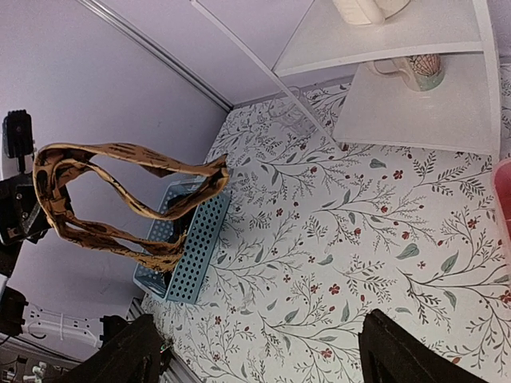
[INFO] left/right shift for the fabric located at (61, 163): Left 0.173 m.
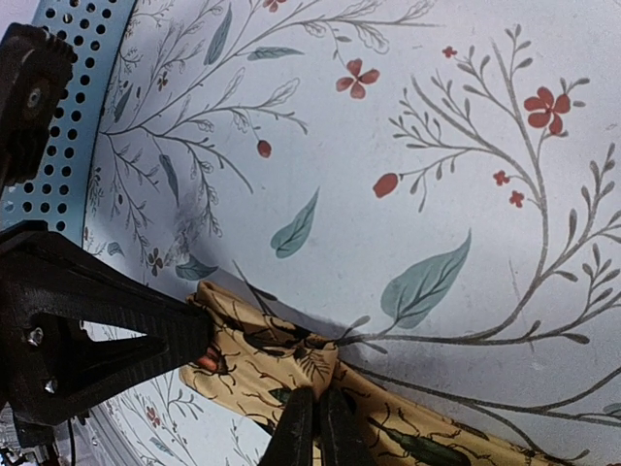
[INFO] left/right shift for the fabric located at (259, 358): Left 0.018 m.
